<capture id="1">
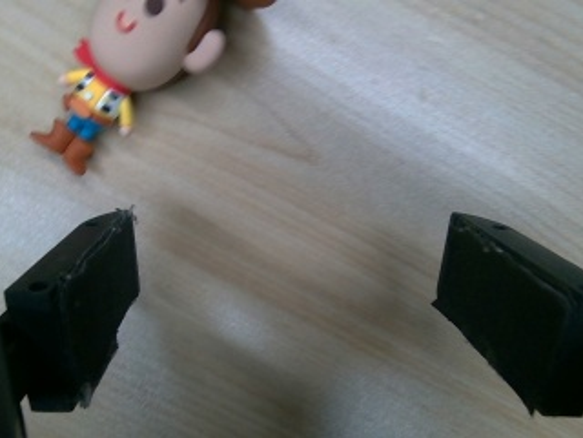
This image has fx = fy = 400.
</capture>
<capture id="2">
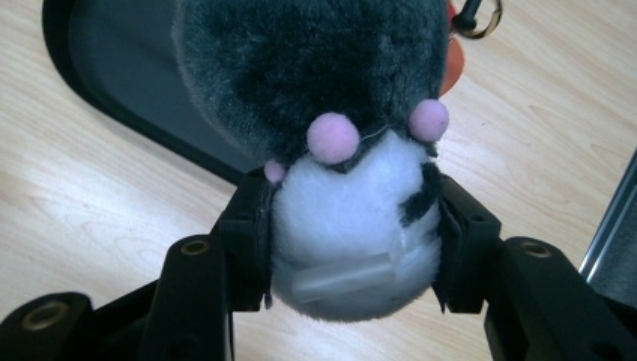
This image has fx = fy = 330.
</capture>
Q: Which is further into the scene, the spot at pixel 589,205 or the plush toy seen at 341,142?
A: spot at pixel 589,205
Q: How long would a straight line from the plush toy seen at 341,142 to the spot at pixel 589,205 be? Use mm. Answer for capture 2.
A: 369
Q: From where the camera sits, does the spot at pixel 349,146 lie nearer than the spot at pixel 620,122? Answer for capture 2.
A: Yes.
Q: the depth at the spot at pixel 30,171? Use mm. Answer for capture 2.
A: 271
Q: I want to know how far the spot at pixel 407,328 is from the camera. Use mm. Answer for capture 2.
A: 304
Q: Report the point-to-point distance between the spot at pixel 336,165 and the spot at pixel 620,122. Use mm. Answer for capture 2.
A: 396
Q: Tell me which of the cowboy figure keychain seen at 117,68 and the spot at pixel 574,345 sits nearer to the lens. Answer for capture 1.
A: spot at pixel 574,345
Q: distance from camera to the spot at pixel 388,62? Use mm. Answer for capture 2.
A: 79
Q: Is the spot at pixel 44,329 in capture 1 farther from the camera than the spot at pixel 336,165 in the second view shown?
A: No.
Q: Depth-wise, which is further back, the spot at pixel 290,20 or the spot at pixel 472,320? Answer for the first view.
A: spot at pixel 290,20
